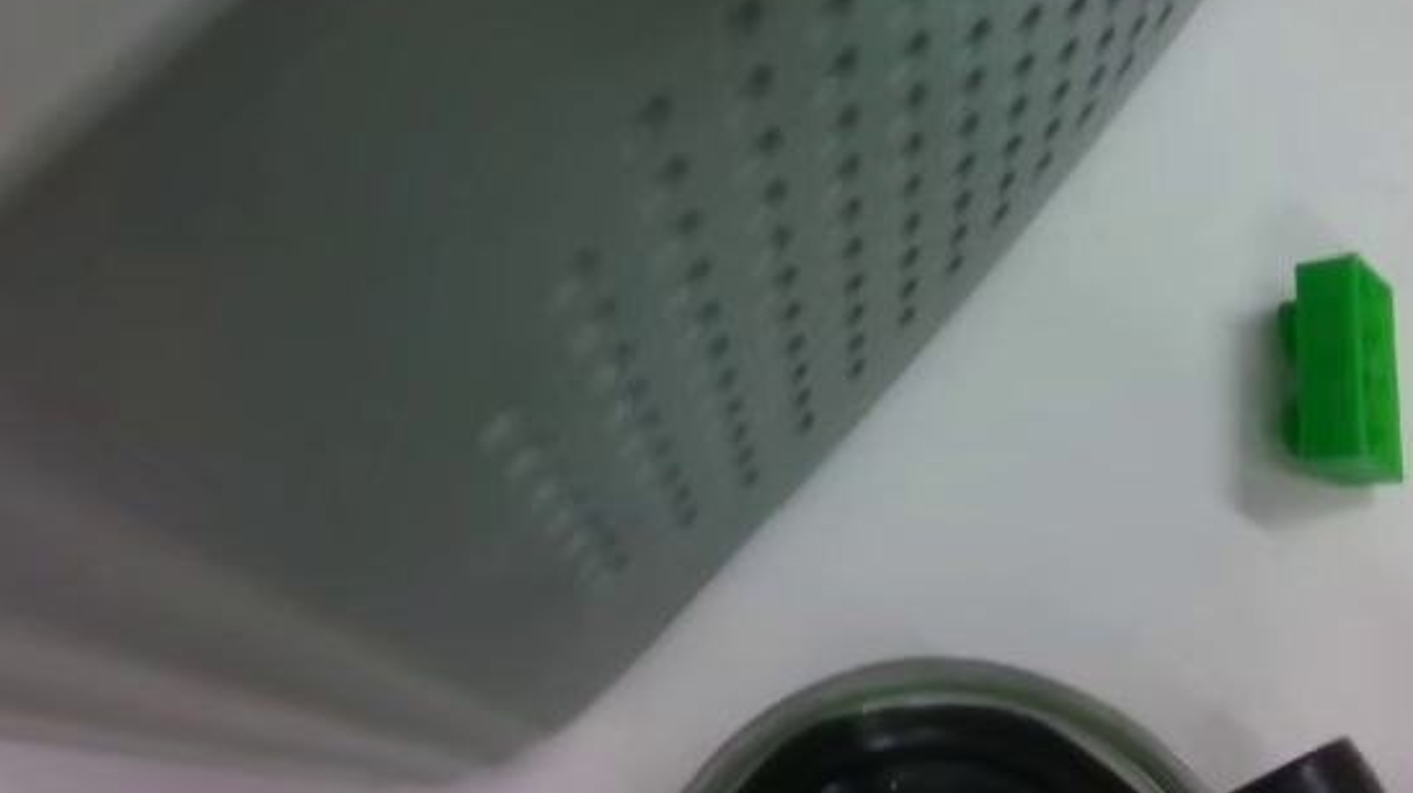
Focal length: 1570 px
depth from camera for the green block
238 millimeters

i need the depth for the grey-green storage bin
95 millimeters

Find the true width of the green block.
16 millimeters

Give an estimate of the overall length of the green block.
33 millimeters

